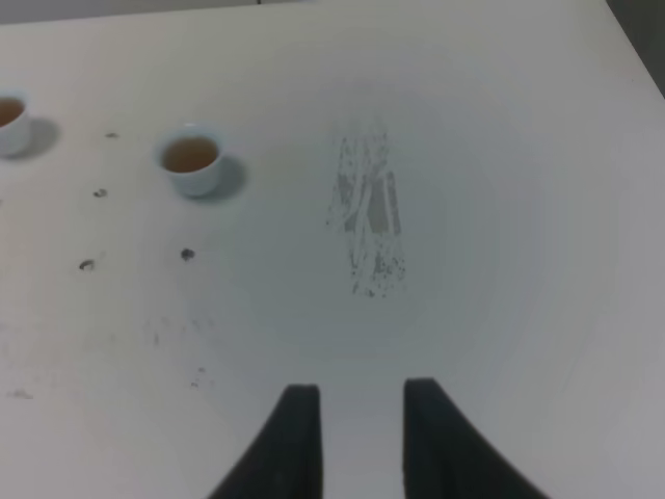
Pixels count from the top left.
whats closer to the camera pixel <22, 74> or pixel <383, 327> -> Pixel <383, 327>
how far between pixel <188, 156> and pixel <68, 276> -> 12.7 cm
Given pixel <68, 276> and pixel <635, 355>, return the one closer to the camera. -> Pixel <635, 355>
